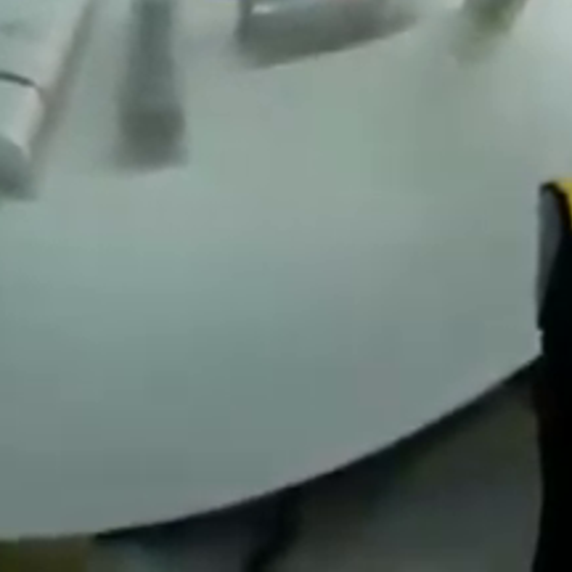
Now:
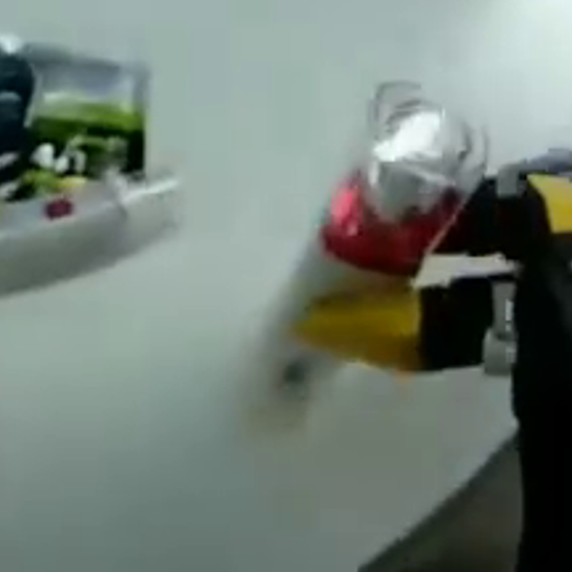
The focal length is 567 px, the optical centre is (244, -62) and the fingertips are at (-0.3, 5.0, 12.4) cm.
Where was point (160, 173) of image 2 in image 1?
out of view
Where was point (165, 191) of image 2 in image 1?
out of view
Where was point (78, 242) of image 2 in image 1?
[346, 17]
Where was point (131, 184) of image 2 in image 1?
out of view
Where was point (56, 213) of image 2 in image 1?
out of view
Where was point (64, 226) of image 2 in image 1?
[335, 1]
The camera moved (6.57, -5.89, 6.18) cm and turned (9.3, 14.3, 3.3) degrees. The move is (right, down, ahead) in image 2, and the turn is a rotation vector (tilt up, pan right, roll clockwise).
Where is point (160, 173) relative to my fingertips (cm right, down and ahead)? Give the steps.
Match in image 1: out of view, so can't triangulate
Depth by eye ≈ 30.0 cm
Right of the camera ≈ -4.8 cm
Down from the camera ≈ 13.3 cm
Offset = (right, down, depth) - fingertips = (-4.8, 13.3, 30.0) - (-0.3, 5.0, 12.4) = (-4.5, 8.3, 17.6) cm
Between the fingers? no
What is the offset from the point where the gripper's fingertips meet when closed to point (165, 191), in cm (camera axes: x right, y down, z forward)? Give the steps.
Match in image 1: out of view, so can't triangulate
Depth by eye ≈ 28.9 cm
Right of the camera ≈ -4.4 cm
Down from the camera ≈ 14.0 cm
Offset = (right, down, depth) - fingertips = (-4.4, 14.0, 28.9) - (-0.3, 5.0, 12.4) = (-4.1, 9.0, 16.5) cm
Between the fingers? no
